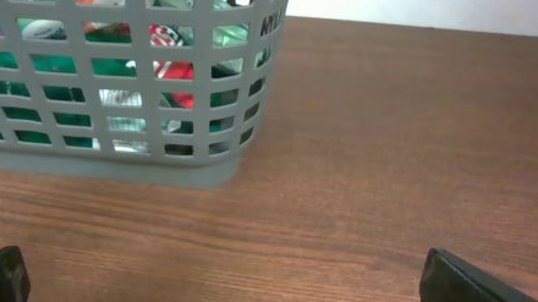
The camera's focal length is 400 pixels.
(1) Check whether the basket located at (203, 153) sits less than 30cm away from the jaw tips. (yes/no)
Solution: yes
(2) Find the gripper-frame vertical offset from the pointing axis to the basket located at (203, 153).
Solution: down: 6.4cm
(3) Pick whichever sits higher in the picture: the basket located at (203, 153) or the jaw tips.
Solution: the basket located at (203, 153)
